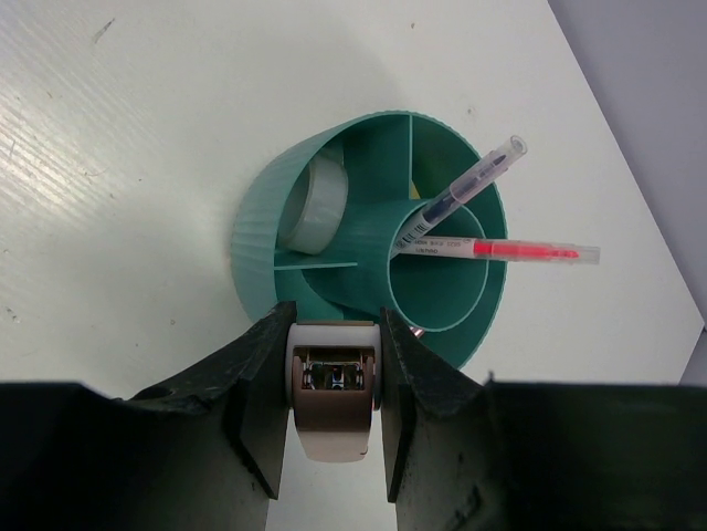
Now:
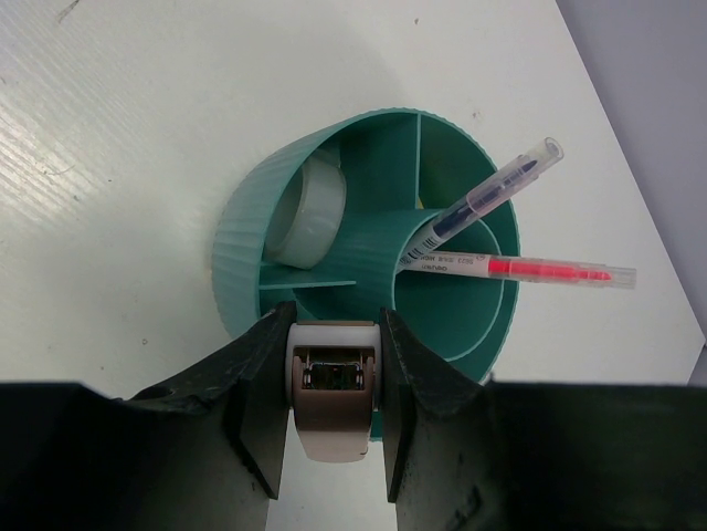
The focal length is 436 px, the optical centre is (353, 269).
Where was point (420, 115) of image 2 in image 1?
[411, 116]
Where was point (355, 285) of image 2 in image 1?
[356, 267]
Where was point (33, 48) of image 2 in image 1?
[74, 66]
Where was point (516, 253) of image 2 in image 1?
[503, 236]
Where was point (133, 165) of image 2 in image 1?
[159, 165]
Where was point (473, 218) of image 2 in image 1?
[456, 206]
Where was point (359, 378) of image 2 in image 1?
moved
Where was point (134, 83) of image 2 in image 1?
[159, 93]
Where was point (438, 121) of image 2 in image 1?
[428, 120]
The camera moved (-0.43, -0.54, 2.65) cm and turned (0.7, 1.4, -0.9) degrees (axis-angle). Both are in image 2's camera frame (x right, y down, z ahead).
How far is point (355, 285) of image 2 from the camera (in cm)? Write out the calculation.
Match in image 1: (356, 267)
Lens distortion: small
Corrected for the turn = (356, 267) rotated by (-0.7, -1.4, 0.9) degrees = (345, 272)
Parallax in y = 272 − 285 = -13 px
Pixels from centre = 272 − 269 = 3 px
Depth = (focal length × move down − pixels from centre × move ahead) / parallax = (436 × (-0.54) − 3 × 2.65) / (-13) = (-235.44 − 7.95) / (-13) = -243.39 / (-13) = 18.7 cm
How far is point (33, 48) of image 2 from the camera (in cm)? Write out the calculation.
Match in image 1: (74, 66)
Lens distortion: small
Corrected for the turn = (74, 66) rotated by (-0.7, -1.4, 0.9) degrees = (64, 65)
Parallax in x = 64 − 33 = 31 px
Pixels from centre = 64 − 353 = -289 px
Depth = (focal length × move right − pixels from centre × move ahead) / parallax = (436 × (-0.43) − (-289) × 2.65) / 31 = (-187.48 − (-765.85)) / 31 = 578.37 / 31 = 18.7 cm
